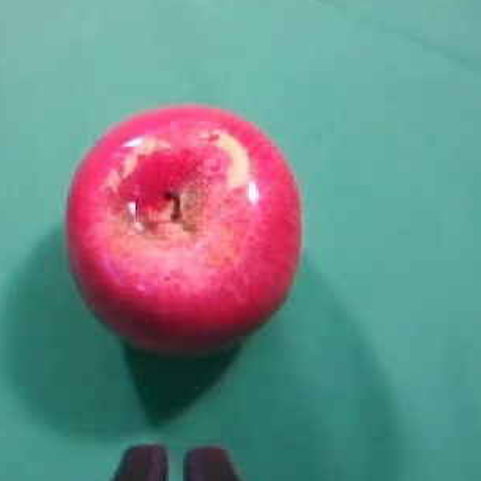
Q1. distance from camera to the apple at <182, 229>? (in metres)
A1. 0.229 metres

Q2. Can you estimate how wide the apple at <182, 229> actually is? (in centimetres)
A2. 6.9 centimetres

